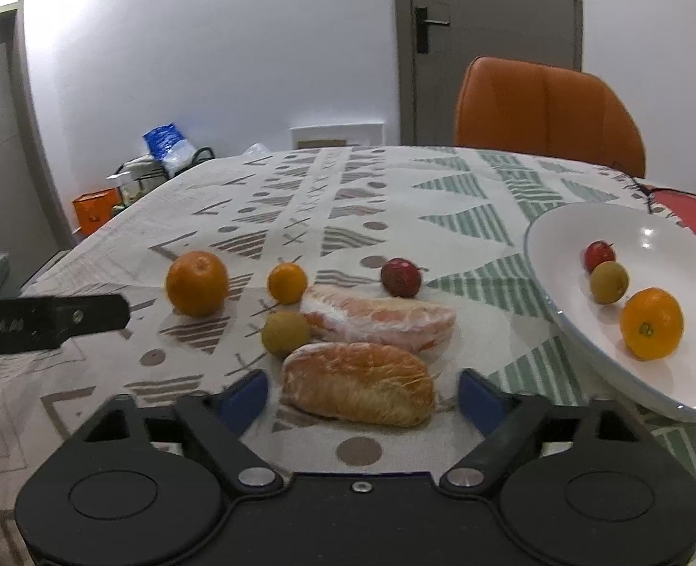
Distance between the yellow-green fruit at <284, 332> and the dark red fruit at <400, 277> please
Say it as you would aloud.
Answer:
Seven centimetres
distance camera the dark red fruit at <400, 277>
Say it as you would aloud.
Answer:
Twenty centimetres
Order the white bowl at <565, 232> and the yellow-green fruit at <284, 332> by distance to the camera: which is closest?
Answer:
The yellow-green fruit
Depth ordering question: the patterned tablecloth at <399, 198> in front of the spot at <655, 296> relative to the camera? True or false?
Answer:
False
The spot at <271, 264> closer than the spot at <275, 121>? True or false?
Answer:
True
